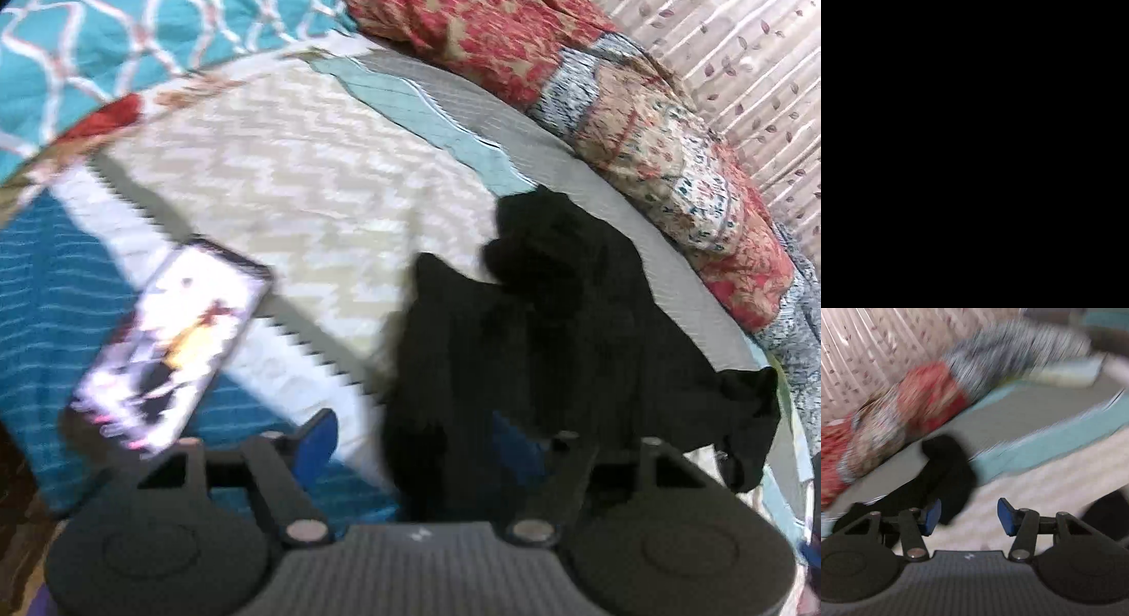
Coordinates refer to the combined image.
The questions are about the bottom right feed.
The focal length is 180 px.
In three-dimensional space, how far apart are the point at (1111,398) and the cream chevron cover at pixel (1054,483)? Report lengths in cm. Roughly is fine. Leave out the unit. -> 24
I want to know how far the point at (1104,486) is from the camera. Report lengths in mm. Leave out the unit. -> 188
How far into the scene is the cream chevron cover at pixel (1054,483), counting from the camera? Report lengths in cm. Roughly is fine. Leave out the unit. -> 24
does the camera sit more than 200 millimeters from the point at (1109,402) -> yes
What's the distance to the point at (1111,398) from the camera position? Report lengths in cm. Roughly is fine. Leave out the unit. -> 27
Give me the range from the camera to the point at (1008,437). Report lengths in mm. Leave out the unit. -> 361
